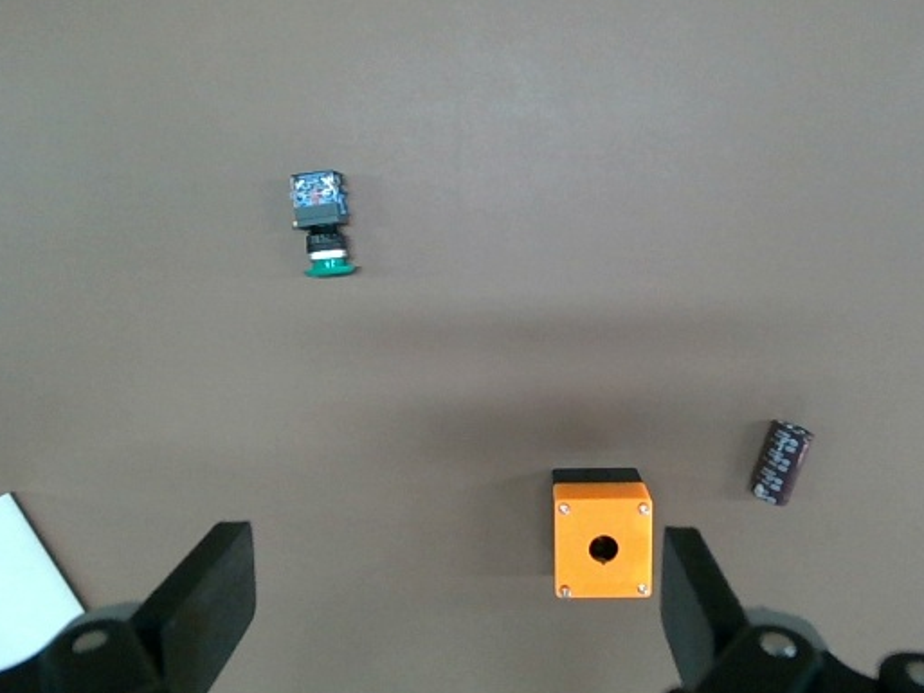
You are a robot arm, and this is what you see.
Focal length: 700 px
finger-to-orange box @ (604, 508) gap: 371 mm.
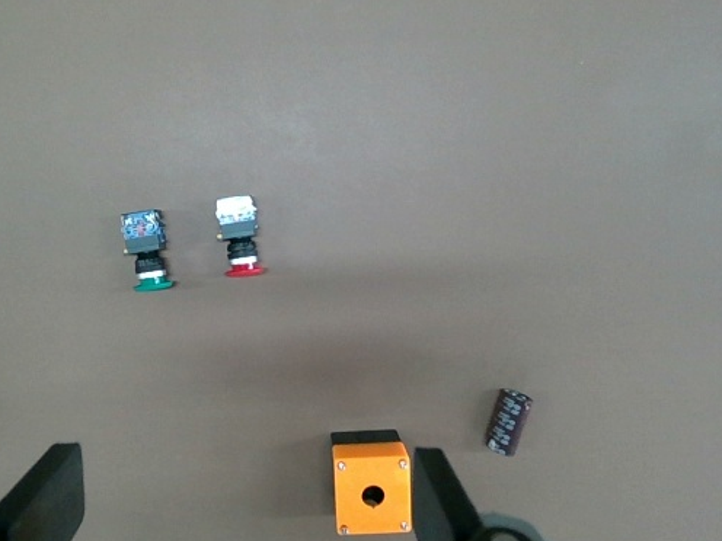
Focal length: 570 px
finger-to-orange box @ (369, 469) gap: 406 mm.
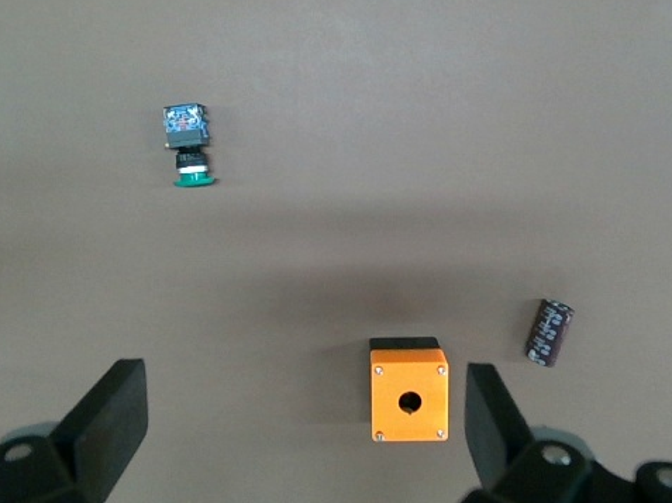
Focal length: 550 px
finger-to-orange box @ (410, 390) gap: 379 mm.
